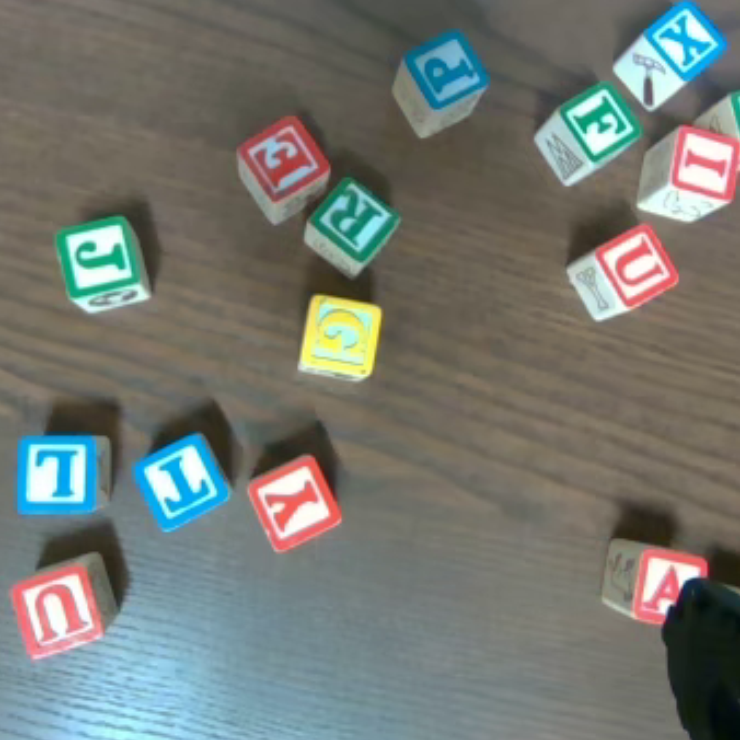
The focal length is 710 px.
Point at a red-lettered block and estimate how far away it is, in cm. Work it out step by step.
Pixel: (294, 500)
Edge pixels: (277, 469), (311, 538)
Apparent size = √((311 − 277)² + (538 − 469)²) = 77 px
True size ≈ 3.1 cm
Depth = focal length × true size ÷ apparent size = 710 × 3.1 ÷ 77 = 28.6 cm
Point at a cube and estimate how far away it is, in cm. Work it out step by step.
Pixel: (681, 44)
Edge pixels: (646, 29), (691, 80)
Apparent size = √((691 − 646)² + (80 − 29)²) = 68 px
True size ≈ 3.1 cm
Depth = focal length × true size ÷ apparent size = 710 × 3.1 ÷ 68 = 32.4 cm
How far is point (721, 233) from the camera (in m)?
0.344
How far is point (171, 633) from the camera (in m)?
0.306
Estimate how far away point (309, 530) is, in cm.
28.6
